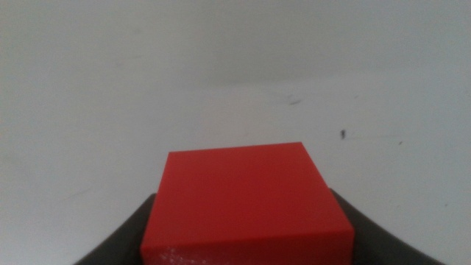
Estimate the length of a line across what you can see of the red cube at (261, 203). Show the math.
True span ≈ 5.7 cm
Opposite edges: (154, 203), (338, 203)
Span in pixels = 338 − 154 = 184 px
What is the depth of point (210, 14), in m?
0.176
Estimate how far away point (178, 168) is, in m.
0.122
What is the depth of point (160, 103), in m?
0.184
